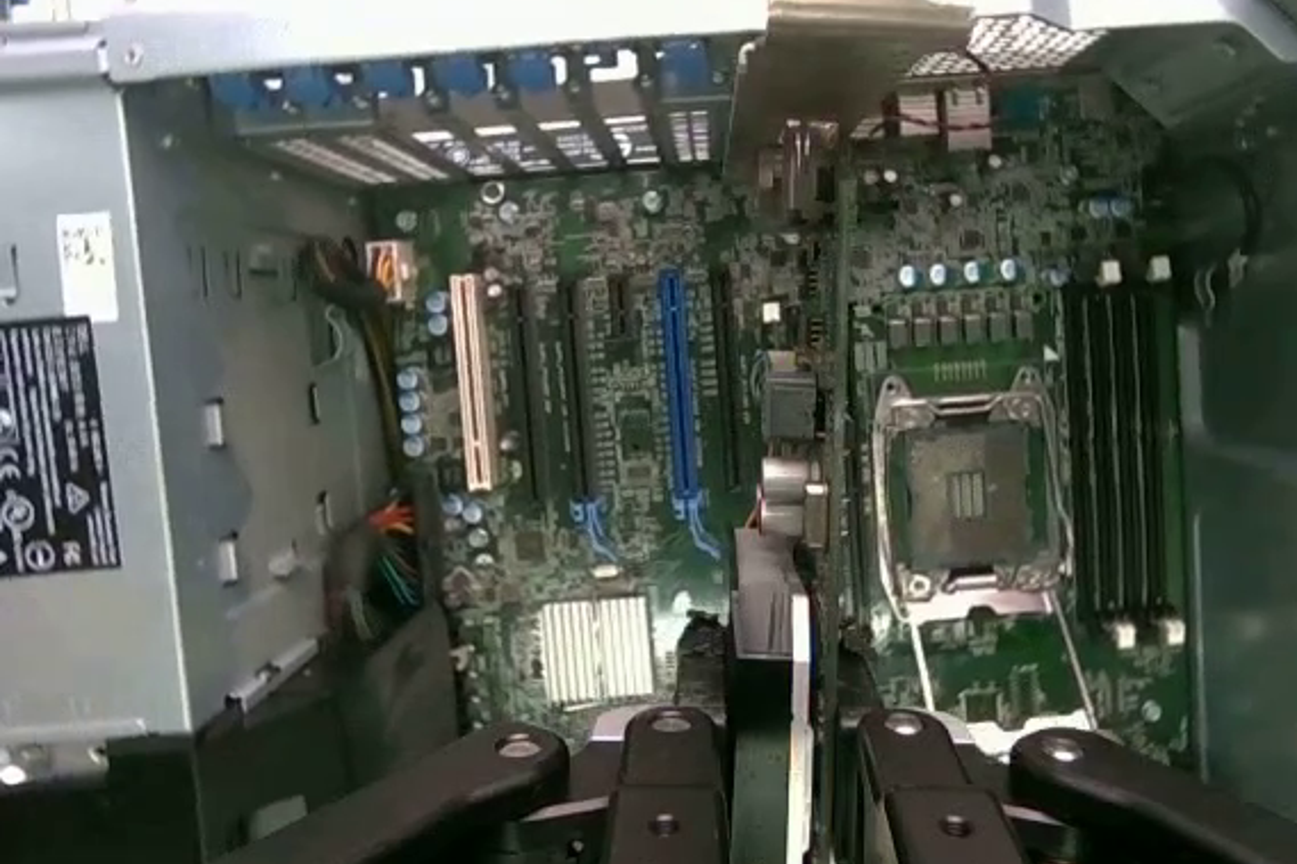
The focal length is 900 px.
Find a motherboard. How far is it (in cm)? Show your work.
Location: (621, 354)
Edges: (438, 485), (1175, 416)
Span in the image = √((1175 − 438)² + (485 − 416)²) = 740 px
Real span ≈ 30.6 cm
Depth = focal length × real span ÷ span in the image = 900 × 30.6 ÷ 740 = 37.2 cm
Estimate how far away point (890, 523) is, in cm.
37.1
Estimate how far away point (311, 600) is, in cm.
29.6
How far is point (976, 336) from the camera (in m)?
0.365
